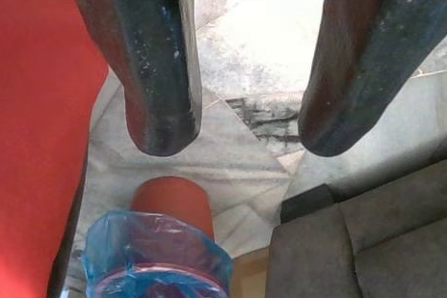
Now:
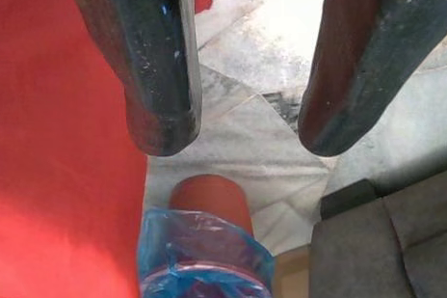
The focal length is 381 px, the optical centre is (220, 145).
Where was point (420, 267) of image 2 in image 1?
[369, 271]
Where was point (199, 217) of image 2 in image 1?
[159, 219]
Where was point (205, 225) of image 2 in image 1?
[165, 227]
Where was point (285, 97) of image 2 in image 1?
[247, 104]
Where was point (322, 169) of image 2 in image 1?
[283, 173]
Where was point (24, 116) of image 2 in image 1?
out of view
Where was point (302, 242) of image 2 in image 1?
[262, 244]
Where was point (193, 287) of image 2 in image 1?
[152, 288]
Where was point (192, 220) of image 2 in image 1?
[151, 222]
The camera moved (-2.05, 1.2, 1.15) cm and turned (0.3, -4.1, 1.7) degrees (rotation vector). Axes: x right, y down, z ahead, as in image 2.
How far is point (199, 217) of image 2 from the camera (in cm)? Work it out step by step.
In image 1: (159, 219)
Lens distortion: small
With the camera's turn undone = (159, 219) rotated by (-0.3, 4.1, -1.7) degrees = (189, 222)
Shift in x = 189 - 199 = -10 px
Pixels from centre = 189 - 220 = -31 px
Depth = (focal length * move right - pixels from centre * move ahead) / shift = (381 * (-2.05) - (-31) * 1.15) / (-10) = (-781.05 - (-35.65)) / (-10) = -745.4 / (-10) = 74.5 cm
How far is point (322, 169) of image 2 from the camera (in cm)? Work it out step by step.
In image 1: (283, 173)
Lens distortion: small
With the camera's turn undone = (283, 173) rotated by (-0.3, 4.1, -1.7) degrees = (312, 173)
Shift in x = 312 - 322 = -10 px
Pixels from centre = 312 - 220 = 92 px
Depth = (focal length * move right - pixels from centre * move ahead) / shift = (381 * (-2.05) - 92 * 1.15) / (-10) = (-781.05 - 105.8) / (-10) = -886.85 / (-10) = 88.7 cm
